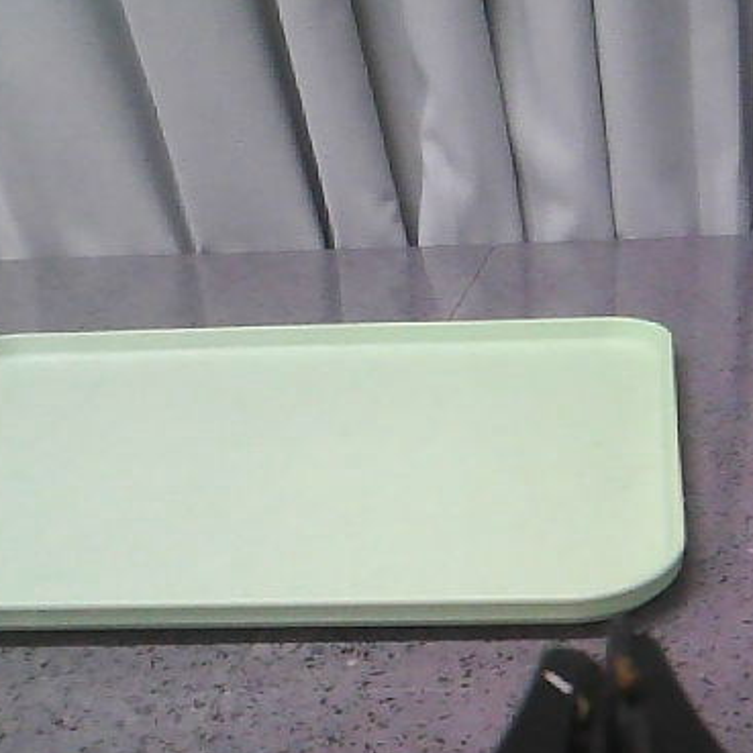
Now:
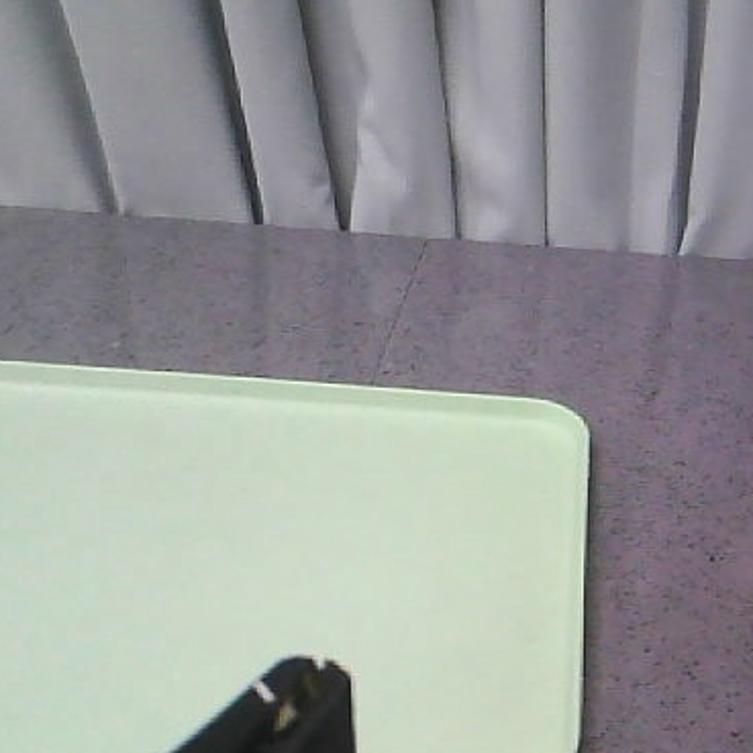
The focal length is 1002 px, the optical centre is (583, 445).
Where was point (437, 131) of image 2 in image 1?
[498, 133]
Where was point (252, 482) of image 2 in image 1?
[317, 399]
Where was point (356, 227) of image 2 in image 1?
[424, 242]
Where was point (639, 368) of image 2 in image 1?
[722, 304]
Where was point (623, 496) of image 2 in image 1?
[715, 387]
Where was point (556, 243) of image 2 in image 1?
[624, 235]
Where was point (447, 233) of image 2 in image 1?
[515, 237]
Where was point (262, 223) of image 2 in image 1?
[333, 248]
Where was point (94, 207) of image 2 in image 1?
[173, 249]
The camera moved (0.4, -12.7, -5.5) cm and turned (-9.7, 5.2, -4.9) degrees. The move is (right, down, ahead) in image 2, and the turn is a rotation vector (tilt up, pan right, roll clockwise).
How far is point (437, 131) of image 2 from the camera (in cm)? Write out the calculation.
Same point in image 1: (498, 133)
Lens distortion: small
Corrected for the turn = (498, 133) rotated by (9.7, -5.2, 4.9) degrees = (433, -81)
Disparity in y = -81 - 131 = -212 px
Pixels from centre = -81 - 445 = -526 px
Depth = (focal length × move down - pixels from centre × move ahead) / disparity = (1002 × (-12.7) - (-526) × (-5.5)) / (-212) = (-12725.4 - 2893) / (-212) = -15618.4 / (-212) = 73.7 cm
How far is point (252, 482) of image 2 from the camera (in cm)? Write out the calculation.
Same point in image 1: (317, 399)
Lens distortion: small
Corrected for the turn = (317, 399) rotated by (9.7, -5.2, 4.9) degrees = (222, 194)
Disparity in y = 194 - 482 = -288 px
Pixels from centre = 194 - 445 = -251 px
Depth = (focal length × move down - pixels from centre × move ahead) / disparity = (1002 × (-12.7) - (-251) × (-5.5)) / (-288) = (-12725.4 - 1380.5) / (-288) = -14105.9 / (-288) = 49.0 cm
